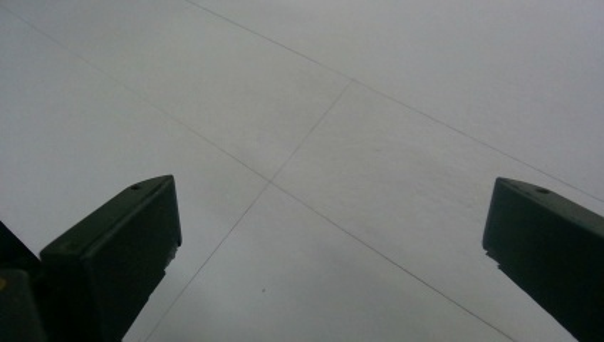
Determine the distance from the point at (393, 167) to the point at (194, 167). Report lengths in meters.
I'd say 0.122m.

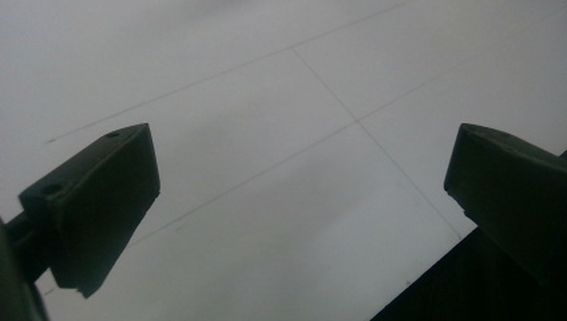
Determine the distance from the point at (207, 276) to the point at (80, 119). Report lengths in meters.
I'd say 0.140m.

